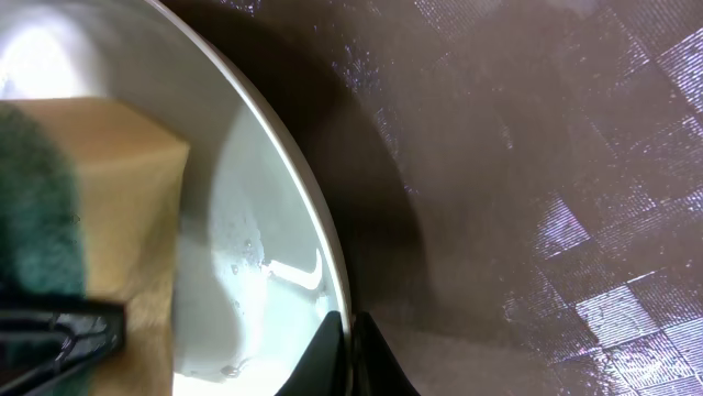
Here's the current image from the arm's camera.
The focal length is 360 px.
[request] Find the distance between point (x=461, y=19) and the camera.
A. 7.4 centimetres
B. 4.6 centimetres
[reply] A
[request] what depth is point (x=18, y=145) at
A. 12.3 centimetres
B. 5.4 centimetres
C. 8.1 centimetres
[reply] C
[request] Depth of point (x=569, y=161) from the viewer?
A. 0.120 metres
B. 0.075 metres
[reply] B
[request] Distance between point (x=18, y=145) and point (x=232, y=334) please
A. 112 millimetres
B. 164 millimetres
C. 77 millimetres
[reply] C
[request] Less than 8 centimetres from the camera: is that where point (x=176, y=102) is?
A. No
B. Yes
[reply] A
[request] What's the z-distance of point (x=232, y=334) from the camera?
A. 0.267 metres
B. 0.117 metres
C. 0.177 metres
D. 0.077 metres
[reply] B
